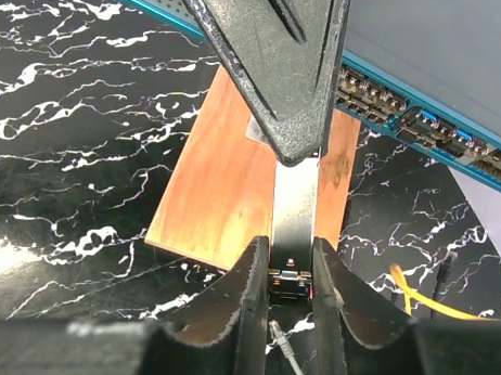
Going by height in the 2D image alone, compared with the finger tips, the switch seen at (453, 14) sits higher.
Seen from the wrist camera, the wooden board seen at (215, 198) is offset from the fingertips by 92 mm to the left.
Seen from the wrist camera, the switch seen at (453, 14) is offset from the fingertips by 115 mm to the right.
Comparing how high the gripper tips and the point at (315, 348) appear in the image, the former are higher.
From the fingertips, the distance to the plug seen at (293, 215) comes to 20 mm.
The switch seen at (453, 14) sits 298 mm from the camera.
